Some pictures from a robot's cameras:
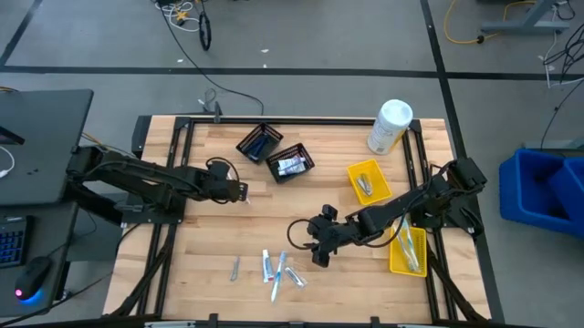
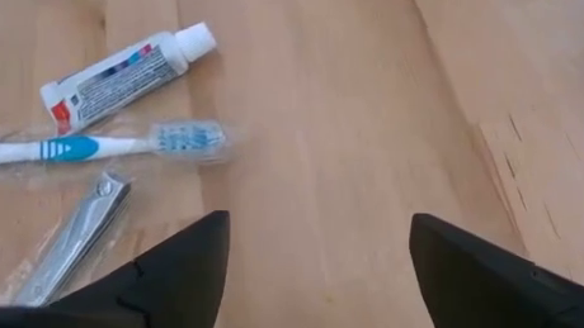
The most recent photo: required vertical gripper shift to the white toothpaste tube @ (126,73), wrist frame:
19 millimeters up
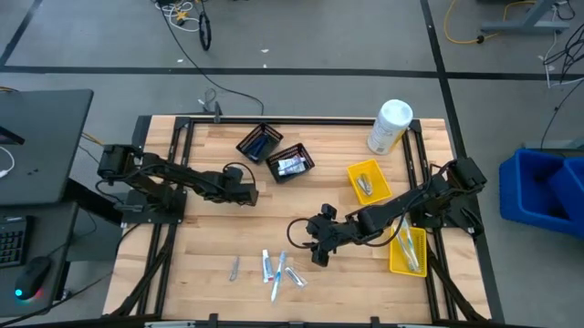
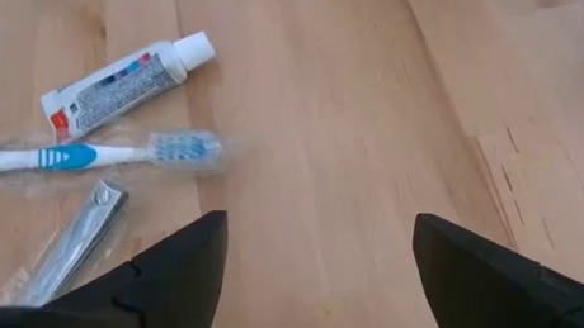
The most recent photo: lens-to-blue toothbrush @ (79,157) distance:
213 millimeters
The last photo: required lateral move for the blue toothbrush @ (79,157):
Left
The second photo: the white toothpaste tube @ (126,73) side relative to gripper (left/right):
Left
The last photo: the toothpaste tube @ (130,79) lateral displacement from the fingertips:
97 millimeters left
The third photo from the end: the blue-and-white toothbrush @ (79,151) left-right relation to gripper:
Left
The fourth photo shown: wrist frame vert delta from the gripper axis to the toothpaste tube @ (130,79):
17 millimeters up
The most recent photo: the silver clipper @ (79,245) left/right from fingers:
110 millimeters left
